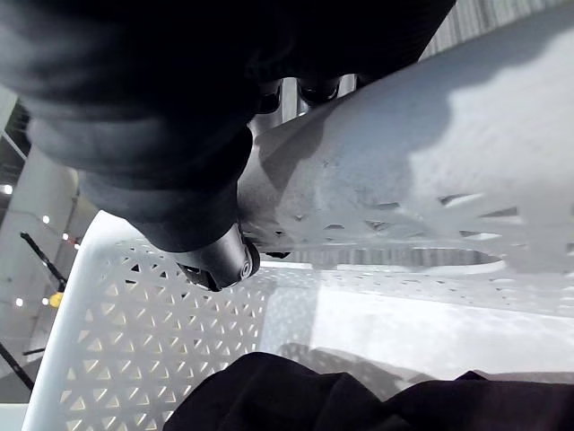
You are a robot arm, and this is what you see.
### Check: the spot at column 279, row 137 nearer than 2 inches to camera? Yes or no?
No.

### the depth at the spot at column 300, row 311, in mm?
278 millimetres.

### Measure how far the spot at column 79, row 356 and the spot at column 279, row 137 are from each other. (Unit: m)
0.161 metres.

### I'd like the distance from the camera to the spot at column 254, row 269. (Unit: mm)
112 millimetres.

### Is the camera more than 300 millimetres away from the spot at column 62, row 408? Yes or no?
No.

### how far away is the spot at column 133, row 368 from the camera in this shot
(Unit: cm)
17.0 centimetres.

